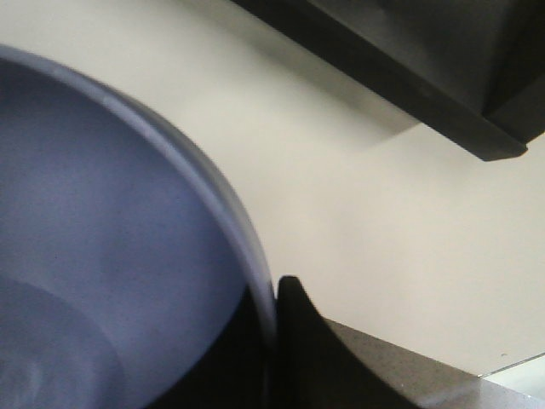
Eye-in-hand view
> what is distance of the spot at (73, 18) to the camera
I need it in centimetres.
The camera is 26.9cm from the spot at (73, 18).
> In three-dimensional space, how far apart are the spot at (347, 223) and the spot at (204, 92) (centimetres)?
Straight line: 19.5cm.
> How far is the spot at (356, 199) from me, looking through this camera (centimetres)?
The spot at (356, 199) sits about 39.2cm away.
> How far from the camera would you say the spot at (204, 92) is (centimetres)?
30.8cm from the camera.
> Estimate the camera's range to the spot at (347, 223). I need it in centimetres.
Around 41.7cm.
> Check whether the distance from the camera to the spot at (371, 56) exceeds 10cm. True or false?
true
